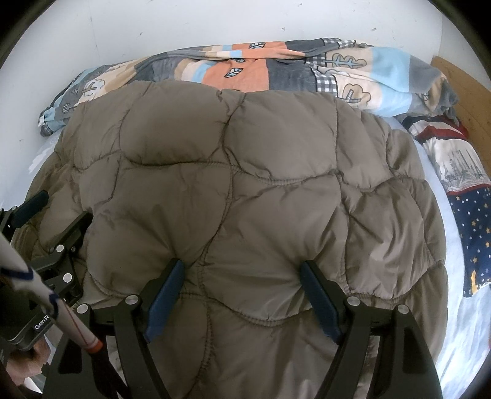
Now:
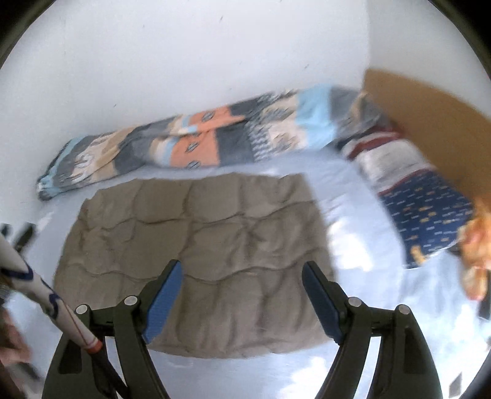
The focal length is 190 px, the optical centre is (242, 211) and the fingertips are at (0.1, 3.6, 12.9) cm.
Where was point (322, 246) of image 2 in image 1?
[443, 260]
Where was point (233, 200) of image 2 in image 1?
[326, 143]
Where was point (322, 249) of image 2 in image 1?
[443, 266]
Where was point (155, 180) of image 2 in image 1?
[171, 83]
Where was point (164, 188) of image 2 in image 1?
[186, 96]
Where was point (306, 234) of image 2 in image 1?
[427, 236]
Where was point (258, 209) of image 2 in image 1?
[364, 171]
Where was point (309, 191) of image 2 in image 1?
[420, 165]
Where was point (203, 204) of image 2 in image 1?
[265, 138]
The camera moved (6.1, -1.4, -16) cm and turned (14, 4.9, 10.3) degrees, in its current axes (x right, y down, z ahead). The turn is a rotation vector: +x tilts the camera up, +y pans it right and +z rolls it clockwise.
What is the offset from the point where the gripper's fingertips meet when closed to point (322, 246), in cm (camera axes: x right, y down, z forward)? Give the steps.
Same point in image 1: (443, 260)
Lens distortion: too large to triangulate
Estimated depth ~ 25.0 cm
Right of the camera ~ 11.5 cm
Down from the camera ~ 4.9 cm
From the fingertips = (right, down, depth) - fingertips = (11.5, 4.9, 25.0) - (0.1, 3.6, 12.9) = (11.4, 1.3, 12.1) cm
Would closing now pinch that exact spot? no
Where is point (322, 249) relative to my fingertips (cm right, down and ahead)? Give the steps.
Same point in image 1: (443, 266)
Lens distortion: too large to triangulate
Estimated depth ~ 24.7 cm
Right of the camera ~ 11.3 cm
Down from the camera ~ 5.4 cm
From the fingertips = (right, down, depth) - fingertips = (11.3, 5.4, 24.7) - (0.1, 3.6, 12.9) = (11.2, 1.8, 11.8) cm
Would closing now pinch that exact spot? no
